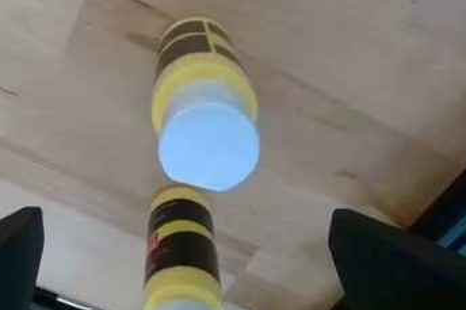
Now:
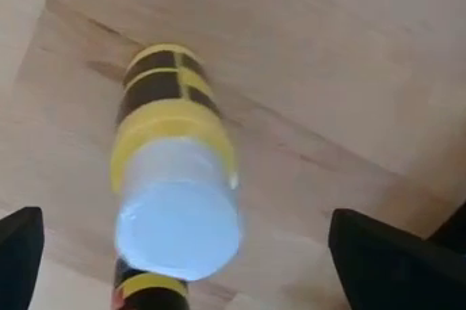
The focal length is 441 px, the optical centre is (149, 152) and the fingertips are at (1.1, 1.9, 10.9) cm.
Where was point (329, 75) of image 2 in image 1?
[343, 43]
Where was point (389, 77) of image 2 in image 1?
[397, 46]
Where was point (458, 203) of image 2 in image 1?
[465, 164]
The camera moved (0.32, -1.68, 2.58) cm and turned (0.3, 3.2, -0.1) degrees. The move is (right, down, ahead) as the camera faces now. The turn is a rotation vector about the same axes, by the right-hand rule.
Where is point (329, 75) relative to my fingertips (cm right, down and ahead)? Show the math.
In image 1: (343, 43)
Lens distortion: small
Corrected for the turn = (343, 43) rotated by (-0.3, -3.2, 0.1) degrees = (314, 48)
Disparity in y = 48 − 75 = -27 px
Pixels from centre = 48 − 152 = -104 px
Depth = (focal length × move down − pixels from centre × move ahead) ÷ disparity = (441 × (-1.68) − (-104) × 2.58) ÷ (-27) = (-740.88 − (-268.32)) ÷ (-27) = -472.56 ÷ (-27) = 17.5 cm
Right of the camera = (x − centre x) × depth ÷ focal length = (329 − 149) × 17.5 ÷ 441 = 7.1 cm
Down from the camera = (y − centre y) × depth ÷ focal length = (75 − 152) × 17.5 ÷ 441 = -3.1 cm
From the fingertips = (right, down, depth) − fingertips = (7.1, -3.1, 17.5) − (1.1, 1.9, 10.9) = (6.0, -5.0, 6.6) cm
Between the fingers? no
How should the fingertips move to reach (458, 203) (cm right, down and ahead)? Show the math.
In image 1: (465, 164)
Lens distortion: small
Corrected for the turn = (465, 164) rotated by (-0.3, -3.2, 0.1) degrees = (429, 166)
Disparity in y = 166 − 203 = -37 px
Pixels from centre = 166 − 152 = 14 px
Depth = (focal length × move down − pixels from centre × move ahead) ÷ disparity = (441 × (-1.68) − 14 × 2.58) ÷ (-37) = (-740.88 − 36.12) ÷ (-37) = -777 ÷ (-37) = 21.0 cm
Right of the camera ≈ 14.9 cm
Down from the camera ≈ 2.5 cm
From the fingertips = (right, down, depth) − fingertips = (14.9, 2.5, 21.0) − (1.1, 1.9, 10.9) = (13.8, 0.6, 10.1) cm
Between the fingers? no
